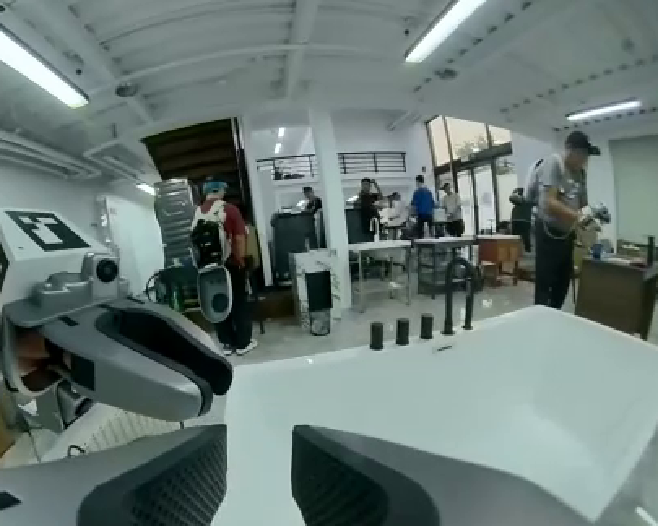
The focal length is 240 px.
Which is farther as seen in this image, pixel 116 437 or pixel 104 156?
pixel 104 156

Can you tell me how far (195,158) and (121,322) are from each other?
158.89 inches

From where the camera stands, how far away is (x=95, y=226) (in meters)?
2.879

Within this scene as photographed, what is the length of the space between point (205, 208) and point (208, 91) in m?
1.768

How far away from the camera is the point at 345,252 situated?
10.215 feet

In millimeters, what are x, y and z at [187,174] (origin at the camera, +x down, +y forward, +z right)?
(-1513, 3432, -2160)

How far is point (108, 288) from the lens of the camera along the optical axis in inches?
4.89

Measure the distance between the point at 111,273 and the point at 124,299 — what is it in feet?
0.080

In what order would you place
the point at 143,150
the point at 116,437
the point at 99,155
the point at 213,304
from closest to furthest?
the point at 116,437 → the point at 213,304 → the point at 99,155 → the point at 143,150

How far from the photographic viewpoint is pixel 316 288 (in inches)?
102.57

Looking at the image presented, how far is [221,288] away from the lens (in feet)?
5.924

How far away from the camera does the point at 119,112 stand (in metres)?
2.027

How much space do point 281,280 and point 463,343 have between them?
2641 mm

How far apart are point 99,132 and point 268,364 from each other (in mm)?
3619

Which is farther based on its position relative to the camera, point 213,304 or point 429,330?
point 213,304

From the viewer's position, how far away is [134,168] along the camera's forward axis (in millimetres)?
3185

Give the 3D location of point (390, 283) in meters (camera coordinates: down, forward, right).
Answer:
(0.259, 3.362, 0.831)

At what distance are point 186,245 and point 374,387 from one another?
2880 millimetres

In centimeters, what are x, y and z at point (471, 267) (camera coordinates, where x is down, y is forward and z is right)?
(0.2, 73.4, 43.2)

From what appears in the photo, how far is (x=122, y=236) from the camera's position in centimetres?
366.9

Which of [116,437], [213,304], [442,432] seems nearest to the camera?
[116,437]

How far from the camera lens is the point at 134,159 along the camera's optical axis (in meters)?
3.054
